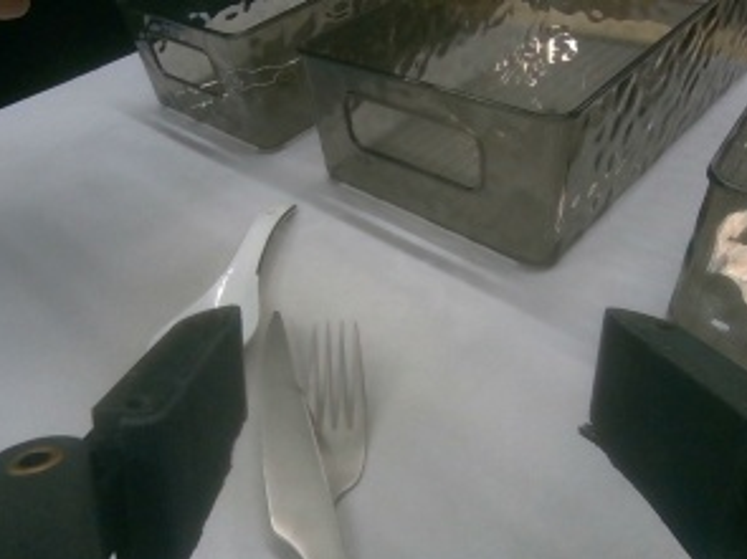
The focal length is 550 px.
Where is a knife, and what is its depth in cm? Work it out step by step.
Pixel: (305, 522)
Edge pixels: (264, 471), (318, 458)
Size in pixels = √((318 − 264)² + (471 − 458)²) = 56 px
Physical size ≈ 1.9 cm
Depth = focal length × physical size ÷ size in pixels = 550 × 1.9 ÷ 56 = 18.7 cm
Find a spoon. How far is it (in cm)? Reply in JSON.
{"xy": [234, 292], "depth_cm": 25.9}
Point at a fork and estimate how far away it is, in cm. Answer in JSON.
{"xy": [335, 383], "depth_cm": 22.3}
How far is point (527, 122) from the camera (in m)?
0.20
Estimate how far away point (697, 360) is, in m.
0.08
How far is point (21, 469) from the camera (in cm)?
6.4
